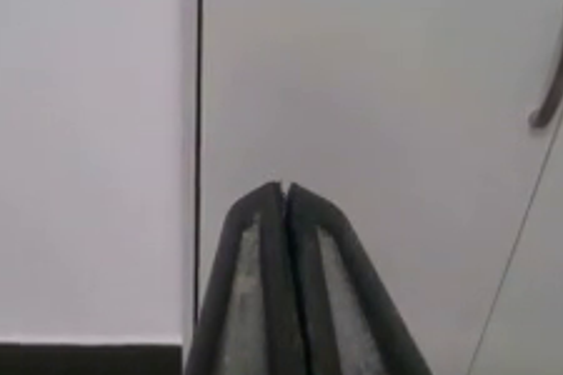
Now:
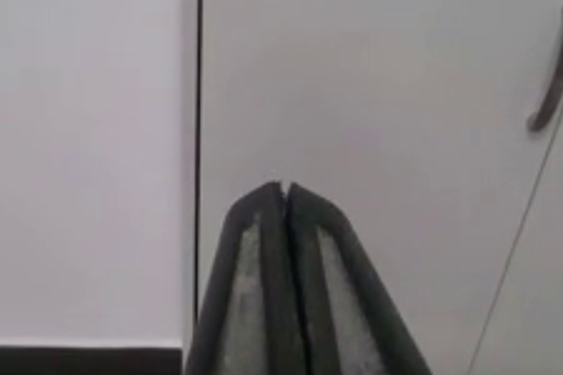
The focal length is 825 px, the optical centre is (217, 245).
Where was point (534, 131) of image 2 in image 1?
[536, 128]
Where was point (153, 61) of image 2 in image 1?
[153, 57]
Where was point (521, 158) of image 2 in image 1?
[522, 157]
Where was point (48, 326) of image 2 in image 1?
[48, 323]
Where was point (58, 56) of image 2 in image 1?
[58, 52]
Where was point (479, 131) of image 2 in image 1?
[480, 127]
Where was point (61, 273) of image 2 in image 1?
[61, 270]
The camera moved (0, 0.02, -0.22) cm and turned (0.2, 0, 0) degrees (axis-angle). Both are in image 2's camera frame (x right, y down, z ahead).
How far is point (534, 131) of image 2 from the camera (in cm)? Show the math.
Same point in image 1: (536, 128)
Lens distortion: small
Without the rotation = (536, 128) rotated by (-0.2, 0, 0) degrees = (536, 131)
Disparity in x = 536 - 534 = 2 px, too small to triangulate
Depth by eye ≈ 50.8 cm
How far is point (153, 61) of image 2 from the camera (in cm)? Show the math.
Same point in image 1: (153, 57)
Lens distortion: small
Without the rotation = (153, 57) rotated by (-0.2, 0, 0) degrees = (153, 60)
Disparity in y = 60 - 61 = -1 px, too small to triangulate
Depth by eye ≈ 75.9 cm
